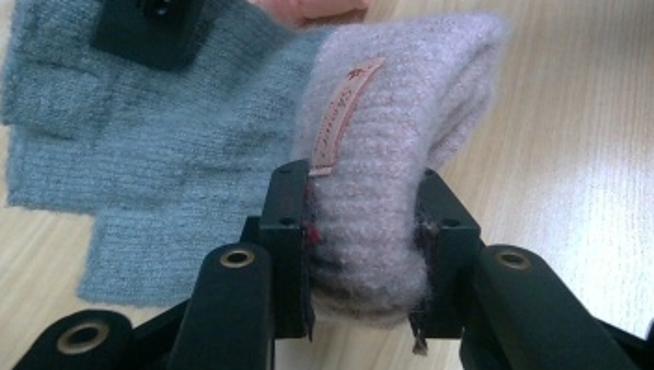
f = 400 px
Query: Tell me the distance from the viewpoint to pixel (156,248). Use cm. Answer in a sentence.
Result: The camera sees pixel (156,248) at a depth of 11.2 cm.
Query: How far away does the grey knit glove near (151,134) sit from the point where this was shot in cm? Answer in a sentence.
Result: The grey knit glove near (151,134) lies at roughly 12.3 cm from the camera.
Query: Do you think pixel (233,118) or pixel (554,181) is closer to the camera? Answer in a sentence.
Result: Looking at pixel (233,118) and pixel (554,181), what sits nearer the lens is pixel (233,118).
